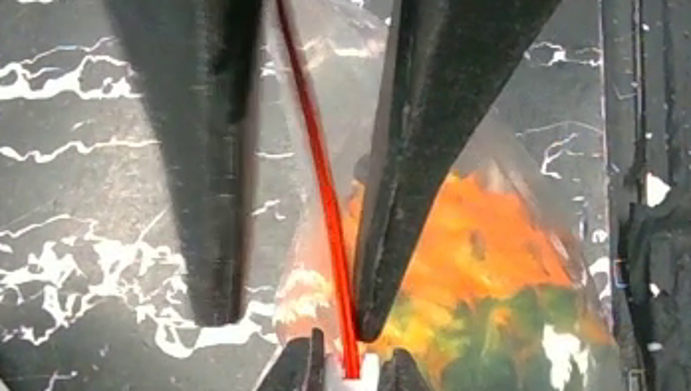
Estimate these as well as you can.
depth reading for the spot at [509, 338]	214 mm
depth reading for the spot at [0, 92]	464 mm
depth reading for the spot at [648, 199]	394 mm
